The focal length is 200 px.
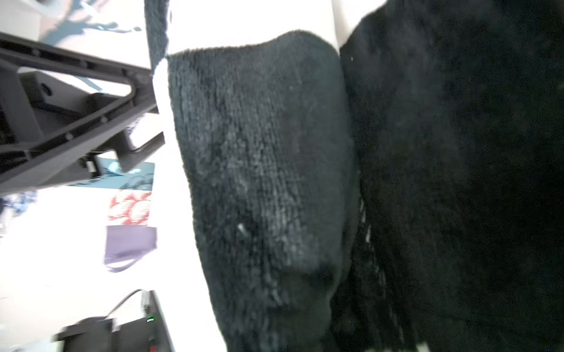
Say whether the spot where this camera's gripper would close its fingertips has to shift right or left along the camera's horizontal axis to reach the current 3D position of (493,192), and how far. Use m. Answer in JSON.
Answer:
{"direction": "right", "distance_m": 0.061}

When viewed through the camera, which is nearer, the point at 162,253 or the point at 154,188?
the point at 162,253

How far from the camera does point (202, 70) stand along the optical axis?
2.67 inches

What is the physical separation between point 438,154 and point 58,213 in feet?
2.664

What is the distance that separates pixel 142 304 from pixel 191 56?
0.565 meters

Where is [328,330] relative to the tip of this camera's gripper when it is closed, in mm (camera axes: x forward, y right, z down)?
(-33, 14, -5)

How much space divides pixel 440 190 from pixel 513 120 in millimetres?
25

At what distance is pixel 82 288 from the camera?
22.57 inches

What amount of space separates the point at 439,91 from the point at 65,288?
88.2cm

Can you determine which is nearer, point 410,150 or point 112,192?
point 410,150

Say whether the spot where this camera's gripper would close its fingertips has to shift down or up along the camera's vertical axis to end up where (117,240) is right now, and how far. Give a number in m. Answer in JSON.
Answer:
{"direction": "down", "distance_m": 0.087}

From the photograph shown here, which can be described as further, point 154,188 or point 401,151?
point 154,188

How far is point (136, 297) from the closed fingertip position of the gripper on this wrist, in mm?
531

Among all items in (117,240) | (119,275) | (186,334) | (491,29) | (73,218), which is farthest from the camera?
(119,275)

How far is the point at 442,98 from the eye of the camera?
66 mm

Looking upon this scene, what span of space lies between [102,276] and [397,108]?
84.7cm

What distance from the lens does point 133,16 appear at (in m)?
0.559

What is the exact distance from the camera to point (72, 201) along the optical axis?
54.5cm

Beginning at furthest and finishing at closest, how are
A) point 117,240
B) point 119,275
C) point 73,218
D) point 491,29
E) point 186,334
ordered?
point 119,275 > point 73,218 > point 117,240 > point 186,334 > point 491,29

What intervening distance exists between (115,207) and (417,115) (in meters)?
0.777

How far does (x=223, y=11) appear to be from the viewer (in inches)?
2.81

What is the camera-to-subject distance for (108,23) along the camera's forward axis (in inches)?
20.90

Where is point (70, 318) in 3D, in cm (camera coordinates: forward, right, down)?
(56.4, -60.5, 38.4)

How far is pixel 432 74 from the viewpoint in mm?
69

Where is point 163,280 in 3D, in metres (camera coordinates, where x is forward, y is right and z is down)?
(0.439, -0.263, 0.220)

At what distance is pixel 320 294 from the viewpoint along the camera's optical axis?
6.1cm

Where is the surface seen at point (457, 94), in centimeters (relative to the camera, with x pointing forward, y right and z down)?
(6.4, 5.7, -2.4)
